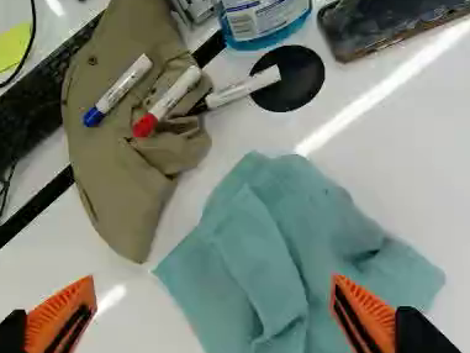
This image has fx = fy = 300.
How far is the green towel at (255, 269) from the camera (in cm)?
28.6
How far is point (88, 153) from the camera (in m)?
0.40
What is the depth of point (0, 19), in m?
0.56
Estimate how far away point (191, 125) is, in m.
0.35
